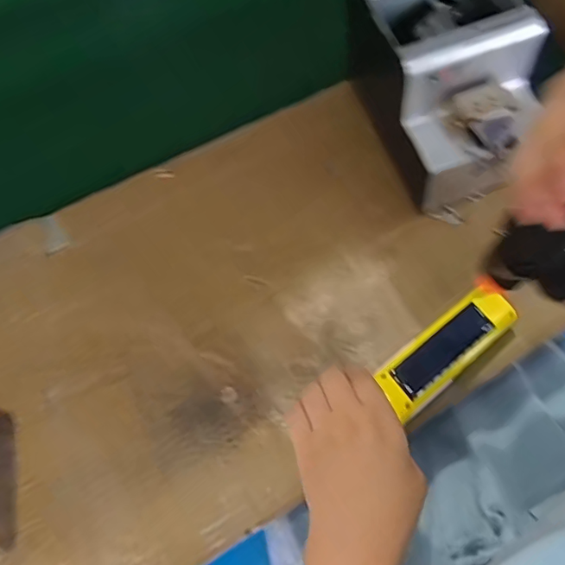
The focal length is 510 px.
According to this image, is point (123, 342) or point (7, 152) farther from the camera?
point (7, 152)

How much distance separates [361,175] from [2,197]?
28.12 inches

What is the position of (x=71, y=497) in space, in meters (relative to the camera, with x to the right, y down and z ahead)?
(-0.154, 0.159, 0.440)

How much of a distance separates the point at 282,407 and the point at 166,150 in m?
0.77

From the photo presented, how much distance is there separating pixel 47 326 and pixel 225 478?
0.674 feet

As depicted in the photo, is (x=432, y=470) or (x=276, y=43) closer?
(x=432, y=470)

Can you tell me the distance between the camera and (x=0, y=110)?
0.93 m

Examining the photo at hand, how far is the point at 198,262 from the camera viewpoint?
0.49m

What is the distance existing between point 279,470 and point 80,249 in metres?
0.27

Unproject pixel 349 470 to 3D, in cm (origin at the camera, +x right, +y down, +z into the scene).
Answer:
(4.5, 11.8, 33.7)

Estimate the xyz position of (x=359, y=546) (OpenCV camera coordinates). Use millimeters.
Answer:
(48, 152, 314)

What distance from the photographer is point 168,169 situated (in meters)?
0.53

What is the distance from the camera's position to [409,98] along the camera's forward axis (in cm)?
38.5

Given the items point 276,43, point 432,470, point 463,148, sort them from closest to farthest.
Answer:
point 463,148 < point 432,470 < point 276,43

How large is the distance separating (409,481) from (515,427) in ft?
0.62

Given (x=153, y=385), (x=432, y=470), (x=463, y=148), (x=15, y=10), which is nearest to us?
(x=463, y=148)

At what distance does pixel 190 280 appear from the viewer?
19.11 inches

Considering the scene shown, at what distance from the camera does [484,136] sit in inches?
15.66

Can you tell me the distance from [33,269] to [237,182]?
7.88 inches

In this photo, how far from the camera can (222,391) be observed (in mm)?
449

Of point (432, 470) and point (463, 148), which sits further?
point (432, 470)

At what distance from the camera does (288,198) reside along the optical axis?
1.675 feet

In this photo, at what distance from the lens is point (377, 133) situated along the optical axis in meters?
0.51
